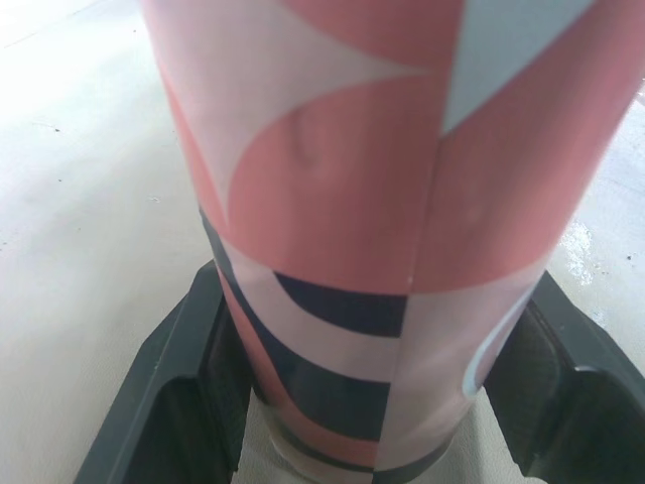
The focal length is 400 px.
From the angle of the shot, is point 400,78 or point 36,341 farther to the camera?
point 36,341

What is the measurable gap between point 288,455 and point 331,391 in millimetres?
25

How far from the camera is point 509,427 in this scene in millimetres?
69

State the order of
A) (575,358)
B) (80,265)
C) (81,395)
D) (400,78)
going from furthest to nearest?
(80,265), (81,395), (575,358), (400,78)

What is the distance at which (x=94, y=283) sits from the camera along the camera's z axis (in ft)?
0.361

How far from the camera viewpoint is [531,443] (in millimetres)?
64

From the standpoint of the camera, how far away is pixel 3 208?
5.21 inches

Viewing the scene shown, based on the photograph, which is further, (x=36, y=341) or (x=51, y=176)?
(x=51, y=176)

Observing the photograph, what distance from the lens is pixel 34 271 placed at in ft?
0.371

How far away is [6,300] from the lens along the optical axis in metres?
0.105

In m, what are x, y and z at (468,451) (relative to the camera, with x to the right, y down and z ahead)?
(0.029, 0.042, 0.079)

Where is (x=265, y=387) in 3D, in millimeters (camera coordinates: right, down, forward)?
(-10, 24, 66)

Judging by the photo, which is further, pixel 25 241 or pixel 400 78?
pixel 25 241

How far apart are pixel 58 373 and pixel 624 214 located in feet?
0.582

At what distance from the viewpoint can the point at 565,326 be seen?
61 mm

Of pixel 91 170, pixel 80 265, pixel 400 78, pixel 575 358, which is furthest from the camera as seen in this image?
pixel 91 170

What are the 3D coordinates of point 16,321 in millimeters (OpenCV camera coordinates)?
(-79, 20, 101)

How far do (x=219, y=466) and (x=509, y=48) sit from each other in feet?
0.232

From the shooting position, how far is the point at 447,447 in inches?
2.99

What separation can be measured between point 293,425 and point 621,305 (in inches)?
3.76

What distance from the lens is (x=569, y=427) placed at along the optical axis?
6.0 cm

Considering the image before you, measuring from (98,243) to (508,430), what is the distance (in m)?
0.119
